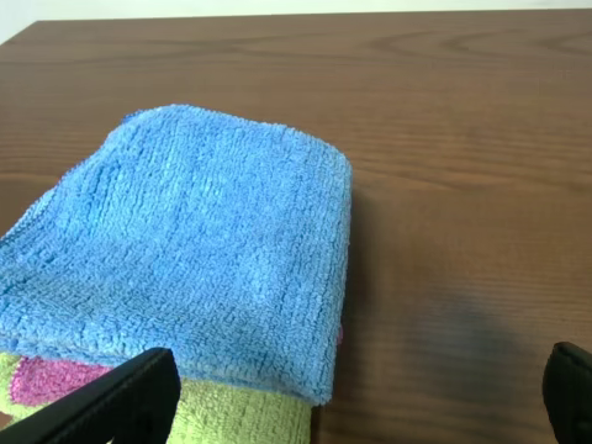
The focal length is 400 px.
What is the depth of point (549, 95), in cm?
38.7
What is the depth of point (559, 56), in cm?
43.9
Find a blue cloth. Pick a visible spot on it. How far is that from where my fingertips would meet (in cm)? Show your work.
Where the fingertips would meet: at (349, 364), depth ≈ 9.5 cm
Blue cloth: at (175, 252), depth ≈ 16.6 cm
Ahead = object depth - fingertip depth = 16.6 - 9.5 = 7.1 cm
Right of the fingertips ≈ -7.3 cm
Down from the fingertips ≈ -2.2 cm
Distance = √(ahead² + right² + down²) = √(7.1² + (-7.3)² + (-2.2)²) = 10.4 cm
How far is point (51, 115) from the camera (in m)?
0.42
